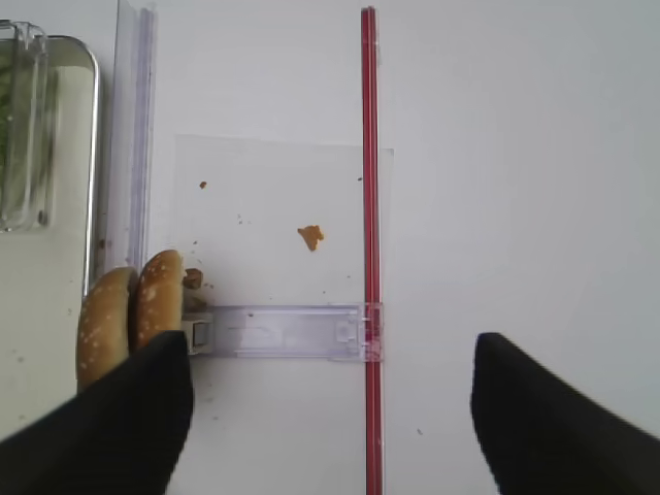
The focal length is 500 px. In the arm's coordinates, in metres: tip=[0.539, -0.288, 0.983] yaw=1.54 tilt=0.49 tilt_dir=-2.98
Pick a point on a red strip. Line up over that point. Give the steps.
Red strip: at (369, 95)
Spot straight below the gripper: (362, 313)
Error right in the picture: about 0.004 m
Error up in the picture: about 0.155 m
Picture right, in the arm's axes = (cos(yaw), sin(yaw)) = (cos(1.54), sin(1.54)) = (0.031, 1.000)
Picture up, in the arm's axes = (-sin(yaw), cos(yaw)) = (-1.000, 0.031)
Move = error right * picture right + error up * picture up = 0.004 * (0.031, 1.000) + 0.155 * (-1.000, 0.031) = (-0.155, 0.009) m
New position = tip + move = (0.539, -0.288) + (-0.155, 0.009) = (0.384, -0.279) m
Length of the move = sqrt((-0.155)^2 + 0.009^2) = 0.155 m
Lined up before moving (within 0.02 m)? 0.155 >= 0.02, so no
